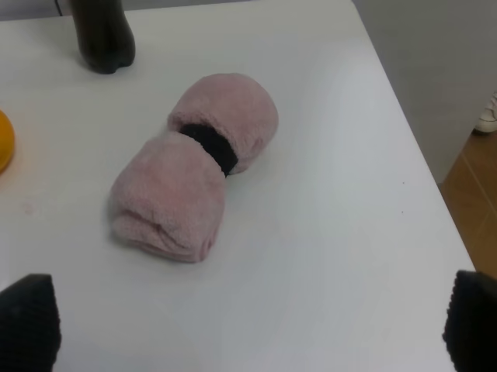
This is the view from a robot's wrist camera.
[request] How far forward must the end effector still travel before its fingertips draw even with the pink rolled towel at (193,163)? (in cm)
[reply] about 25.2 centimeters
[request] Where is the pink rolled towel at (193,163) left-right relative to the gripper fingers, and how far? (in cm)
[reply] 4.6 centimeters left
